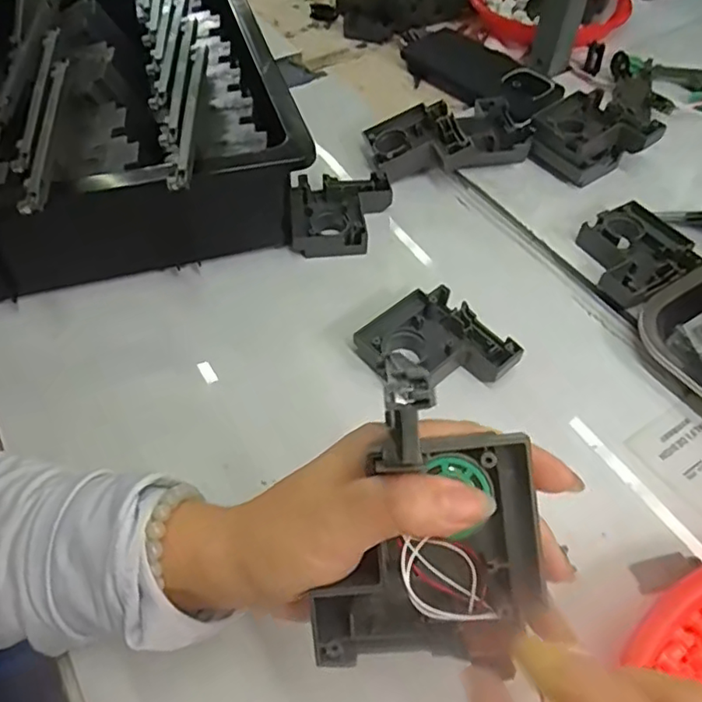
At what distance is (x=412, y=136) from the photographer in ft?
1.733

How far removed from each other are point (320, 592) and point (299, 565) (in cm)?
1.6

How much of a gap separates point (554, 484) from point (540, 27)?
54.9cm

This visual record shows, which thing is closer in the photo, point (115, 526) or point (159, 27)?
point (115, 526)

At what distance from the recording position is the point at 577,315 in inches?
16.61

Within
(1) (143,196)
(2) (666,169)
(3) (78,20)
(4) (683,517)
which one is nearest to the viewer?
(4) (683,517)

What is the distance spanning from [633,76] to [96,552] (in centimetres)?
64.9

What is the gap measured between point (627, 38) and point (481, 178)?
1.081 feet

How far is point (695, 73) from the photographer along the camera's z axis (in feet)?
2.051

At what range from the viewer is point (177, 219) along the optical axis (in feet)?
1.319

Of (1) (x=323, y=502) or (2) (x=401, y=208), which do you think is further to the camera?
(2) (x=401, y=208)

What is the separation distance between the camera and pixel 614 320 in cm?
42.4

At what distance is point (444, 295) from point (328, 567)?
24.9cm

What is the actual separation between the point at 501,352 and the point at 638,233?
0.548 feet

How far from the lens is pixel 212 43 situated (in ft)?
1.566

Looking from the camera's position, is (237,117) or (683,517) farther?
(237,117)

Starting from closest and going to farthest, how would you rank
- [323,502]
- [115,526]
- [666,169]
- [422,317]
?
[323,502]
[115,526]
[422,317]
[666,169]

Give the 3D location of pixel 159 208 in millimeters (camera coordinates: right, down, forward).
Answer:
(-127, -94, 388)

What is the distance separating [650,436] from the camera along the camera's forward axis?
36.7cm

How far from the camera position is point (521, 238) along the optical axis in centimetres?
47.4

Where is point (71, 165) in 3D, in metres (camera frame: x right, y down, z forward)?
(-0.178, -0.118, 0.374)

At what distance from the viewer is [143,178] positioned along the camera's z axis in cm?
36.4

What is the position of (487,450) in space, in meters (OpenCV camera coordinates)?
(0.047, 0.034, 0.203)
